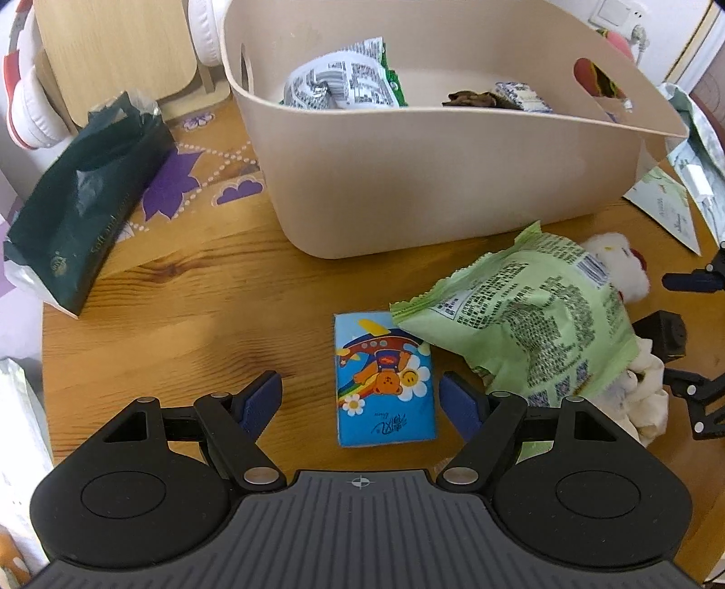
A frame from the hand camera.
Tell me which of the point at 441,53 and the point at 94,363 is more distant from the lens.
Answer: The point at 441,53.
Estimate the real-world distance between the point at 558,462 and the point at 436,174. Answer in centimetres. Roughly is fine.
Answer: 11 centimetres.
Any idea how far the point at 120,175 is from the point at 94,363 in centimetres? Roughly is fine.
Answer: 13 centimetres.
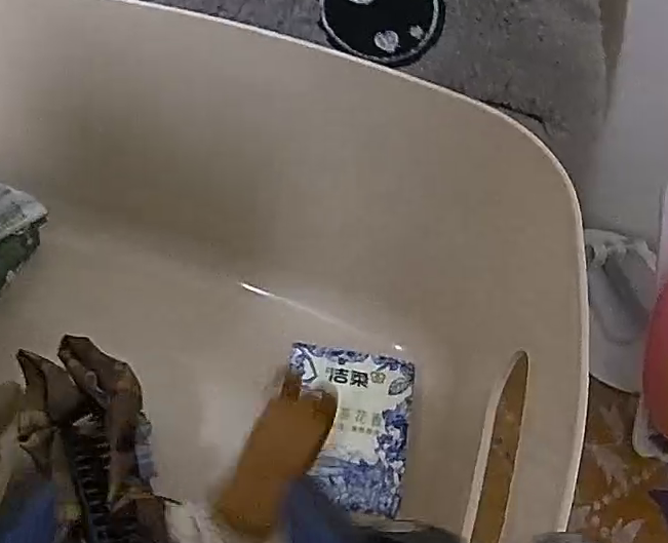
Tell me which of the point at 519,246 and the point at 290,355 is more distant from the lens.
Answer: The point at 290,355.
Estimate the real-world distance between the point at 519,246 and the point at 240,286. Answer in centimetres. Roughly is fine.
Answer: 12 centimetres.
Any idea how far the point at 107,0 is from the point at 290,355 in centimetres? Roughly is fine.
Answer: 15 centimetres.
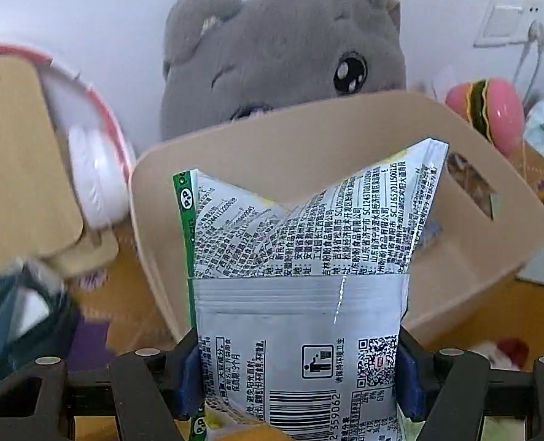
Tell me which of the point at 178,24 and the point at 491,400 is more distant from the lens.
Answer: The point at 178,24.
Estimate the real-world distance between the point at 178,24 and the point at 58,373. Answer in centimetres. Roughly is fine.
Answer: 31 centimetres.
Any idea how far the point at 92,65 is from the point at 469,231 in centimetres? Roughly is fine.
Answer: 38 centimetres.
